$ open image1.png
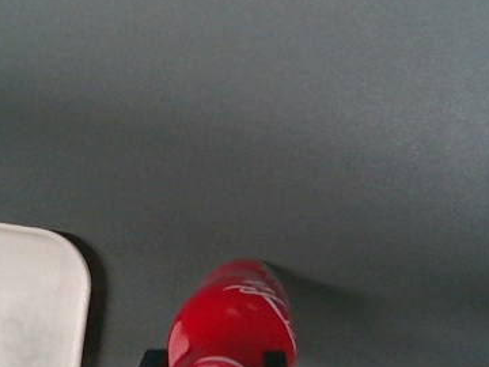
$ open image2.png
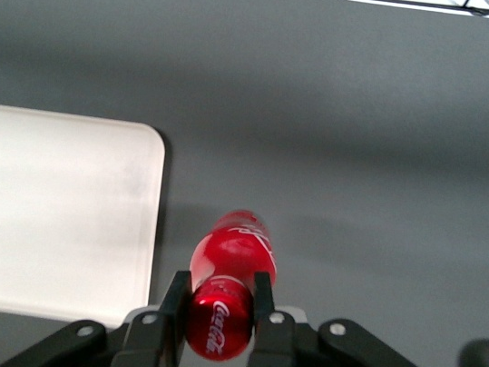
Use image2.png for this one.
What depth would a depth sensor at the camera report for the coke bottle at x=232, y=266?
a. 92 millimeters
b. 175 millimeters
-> b. 175 millimeters
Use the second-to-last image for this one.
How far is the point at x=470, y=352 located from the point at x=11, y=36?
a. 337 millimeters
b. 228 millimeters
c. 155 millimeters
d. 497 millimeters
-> a. 337 millimeters
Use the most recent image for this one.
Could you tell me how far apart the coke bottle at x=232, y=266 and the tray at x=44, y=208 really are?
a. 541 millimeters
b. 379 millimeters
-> b. 379 millimeters
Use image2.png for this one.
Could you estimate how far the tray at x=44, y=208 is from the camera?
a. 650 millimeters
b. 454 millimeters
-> b. 454 millimeters
